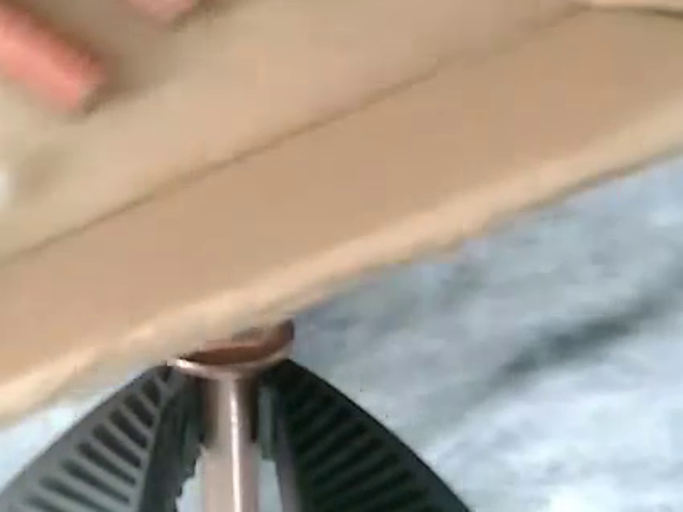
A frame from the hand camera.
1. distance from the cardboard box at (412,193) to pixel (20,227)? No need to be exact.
Around 61 mm, point to point.
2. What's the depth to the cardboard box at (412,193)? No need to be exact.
Somewhere near 75 mm.
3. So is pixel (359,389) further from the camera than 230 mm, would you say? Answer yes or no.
No
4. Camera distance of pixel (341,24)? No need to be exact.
It's roughly 96 mm from the lens.
